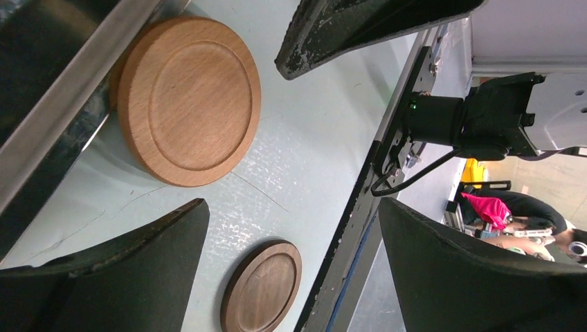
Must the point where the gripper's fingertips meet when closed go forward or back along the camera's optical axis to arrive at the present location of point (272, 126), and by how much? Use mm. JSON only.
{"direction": "forward", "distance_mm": 72}

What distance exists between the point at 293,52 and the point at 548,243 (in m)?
2.695

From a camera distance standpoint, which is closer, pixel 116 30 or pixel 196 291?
pixel 116 30

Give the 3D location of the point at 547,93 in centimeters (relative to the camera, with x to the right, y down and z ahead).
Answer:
(24.4, -7.1, 28.7)

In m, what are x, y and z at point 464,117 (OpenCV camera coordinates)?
(0.198, -0.058, 0.348)

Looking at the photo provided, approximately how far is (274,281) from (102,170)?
166 millimetres

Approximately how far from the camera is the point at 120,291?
7.6 centimetres

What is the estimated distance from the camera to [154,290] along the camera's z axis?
0.305 feet

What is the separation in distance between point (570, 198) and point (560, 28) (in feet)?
13.402

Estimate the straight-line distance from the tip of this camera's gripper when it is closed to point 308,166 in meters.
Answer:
0.120

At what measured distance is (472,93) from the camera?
0.357 m

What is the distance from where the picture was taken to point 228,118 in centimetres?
17.7

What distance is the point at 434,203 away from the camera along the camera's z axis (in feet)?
2.157

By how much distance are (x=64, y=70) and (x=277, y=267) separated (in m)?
0.199

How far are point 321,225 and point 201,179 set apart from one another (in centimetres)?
16.8

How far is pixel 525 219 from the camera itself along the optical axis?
213.6cm

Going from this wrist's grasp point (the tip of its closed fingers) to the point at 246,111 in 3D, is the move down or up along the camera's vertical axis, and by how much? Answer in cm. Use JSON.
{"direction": "up", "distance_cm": 5.4}

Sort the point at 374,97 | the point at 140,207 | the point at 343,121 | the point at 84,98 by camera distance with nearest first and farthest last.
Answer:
the point at 84,98, the point at 140,207, the point at 343,121, the point at 374,97

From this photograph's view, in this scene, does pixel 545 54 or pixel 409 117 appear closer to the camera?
pixel 409 117

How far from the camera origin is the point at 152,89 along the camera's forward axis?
0.444ft

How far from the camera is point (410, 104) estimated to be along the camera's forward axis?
0.389m

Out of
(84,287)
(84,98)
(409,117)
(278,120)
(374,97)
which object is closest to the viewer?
(84,287)

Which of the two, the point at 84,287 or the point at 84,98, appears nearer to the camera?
the point at 84,287

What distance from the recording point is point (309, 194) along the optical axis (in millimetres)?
278

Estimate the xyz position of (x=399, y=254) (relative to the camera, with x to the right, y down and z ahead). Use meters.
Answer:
(0.042, 0.036, 0.119)

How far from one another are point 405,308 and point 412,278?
0.017 m

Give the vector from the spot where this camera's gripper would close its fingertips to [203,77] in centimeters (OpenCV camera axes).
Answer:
(-4.7, -6.6, 0.6)
